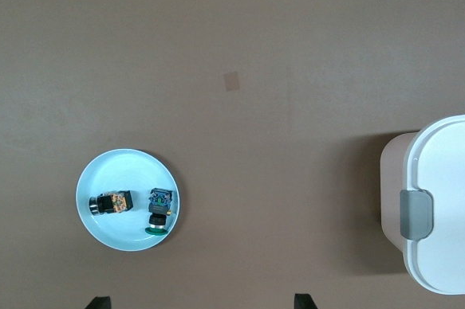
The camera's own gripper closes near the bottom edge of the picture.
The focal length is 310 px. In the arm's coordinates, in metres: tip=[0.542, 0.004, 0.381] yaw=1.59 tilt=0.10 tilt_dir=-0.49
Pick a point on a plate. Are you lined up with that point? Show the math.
Plate: at (130, 169)
Where the gripper would land: (228, 181)
Gap right in the picture: about -0.175 m
Gap up in the picture: about 0.025 m
Picture right, in the arm's axes = (cos(yaw), sin(yaw)) = (cos(1.59), sin(1.59)) = (-0.019, 1.000)
Picture up, in the arm's axes = (-sin(yaw), cos(yaw)) = (-1.000, -0.019)
Move = gap right * picture right + gap up * picture up = -0.175 * (-0.019, 1.000) + 0.025 * (-1.000, -0.019) = (-0.022, -0.175) m
New position = tip + move = (0.542, 0.004) + (-0.022, -0.175) = (0.520, -0.171) m
Distance to move = sqrt((-0.022)^2 + (-0.175)^2) = 0.176 m
Lined up (within 0.02 m)? 0.176 >= 0.02, so no
